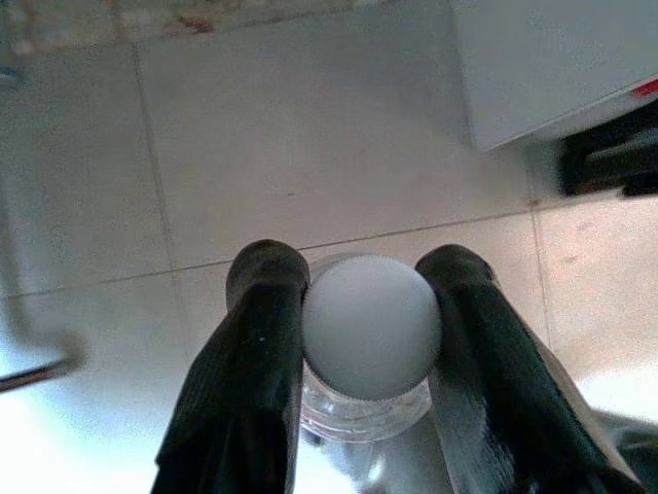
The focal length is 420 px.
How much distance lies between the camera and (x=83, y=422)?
2.098ft

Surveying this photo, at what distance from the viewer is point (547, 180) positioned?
708 millimetres

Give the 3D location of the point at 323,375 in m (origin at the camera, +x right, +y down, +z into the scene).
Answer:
(-0.002, 0.024, 0.078)

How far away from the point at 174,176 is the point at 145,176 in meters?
0.043

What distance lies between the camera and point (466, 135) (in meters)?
0.677

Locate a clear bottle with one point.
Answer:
(368, 395)

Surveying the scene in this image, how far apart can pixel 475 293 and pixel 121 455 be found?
743mm

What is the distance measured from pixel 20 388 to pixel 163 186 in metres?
0.368

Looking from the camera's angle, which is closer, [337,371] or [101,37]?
[337,371]

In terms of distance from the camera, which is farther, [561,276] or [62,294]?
[561,276]

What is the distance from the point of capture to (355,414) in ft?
0.359

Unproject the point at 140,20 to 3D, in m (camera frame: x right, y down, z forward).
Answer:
(-0.287, -0.340, 0.626)

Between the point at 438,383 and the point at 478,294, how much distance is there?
0.066ft

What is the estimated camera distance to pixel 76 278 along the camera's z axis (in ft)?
2.051

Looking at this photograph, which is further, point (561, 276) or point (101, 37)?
point (561, 276)

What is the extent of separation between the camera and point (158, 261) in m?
0.639

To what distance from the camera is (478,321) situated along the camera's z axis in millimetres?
68

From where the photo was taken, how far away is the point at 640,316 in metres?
0.740
